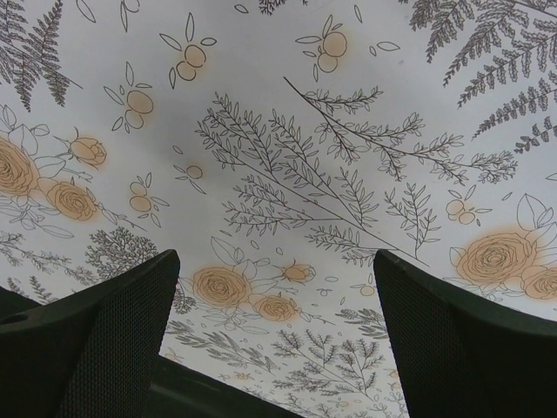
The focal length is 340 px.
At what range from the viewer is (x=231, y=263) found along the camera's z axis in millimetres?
220

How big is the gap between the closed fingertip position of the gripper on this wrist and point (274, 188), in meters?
0.05

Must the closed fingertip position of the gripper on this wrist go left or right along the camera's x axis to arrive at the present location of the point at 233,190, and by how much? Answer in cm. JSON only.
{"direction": "left", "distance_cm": 2.3}

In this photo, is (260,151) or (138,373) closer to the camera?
(138,373)

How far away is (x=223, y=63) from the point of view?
0.494 feet

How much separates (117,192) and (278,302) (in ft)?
0.41

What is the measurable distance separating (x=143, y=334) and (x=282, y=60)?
12.1 cm

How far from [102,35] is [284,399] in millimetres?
310

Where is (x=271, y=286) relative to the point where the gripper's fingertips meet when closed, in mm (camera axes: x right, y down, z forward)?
(-3, 30, 79)

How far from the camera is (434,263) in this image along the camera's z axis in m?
0.20

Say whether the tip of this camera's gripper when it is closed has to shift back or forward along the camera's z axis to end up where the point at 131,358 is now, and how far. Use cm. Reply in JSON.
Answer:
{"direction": "back", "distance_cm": 4.8}

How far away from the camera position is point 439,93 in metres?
0.15

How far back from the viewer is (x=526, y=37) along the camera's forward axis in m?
0.14

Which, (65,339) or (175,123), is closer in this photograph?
(65,339)

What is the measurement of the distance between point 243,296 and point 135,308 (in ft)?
0.45

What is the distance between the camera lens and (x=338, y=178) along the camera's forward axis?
17.8cm

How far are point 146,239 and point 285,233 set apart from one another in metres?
0.09

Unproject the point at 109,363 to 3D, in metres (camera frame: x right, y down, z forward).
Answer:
(-0.044, 0.039, 0.088)

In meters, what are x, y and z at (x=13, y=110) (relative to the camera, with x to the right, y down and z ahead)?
(-0.135, -0.052, 0.172)

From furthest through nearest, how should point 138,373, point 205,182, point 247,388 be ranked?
point 247,388, point 205,182, point 138,373

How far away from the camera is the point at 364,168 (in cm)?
17.4

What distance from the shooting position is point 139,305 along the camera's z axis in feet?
0.35

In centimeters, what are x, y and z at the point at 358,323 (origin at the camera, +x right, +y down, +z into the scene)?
(5.6, 7.9, 24.3)

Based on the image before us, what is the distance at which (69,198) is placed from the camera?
0.20 m

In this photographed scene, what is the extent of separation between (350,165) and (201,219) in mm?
91

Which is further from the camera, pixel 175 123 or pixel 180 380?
pixel 180 380

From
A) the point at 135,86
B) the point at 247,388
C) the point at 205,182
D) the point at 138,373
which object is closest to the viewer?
the point at 138,373
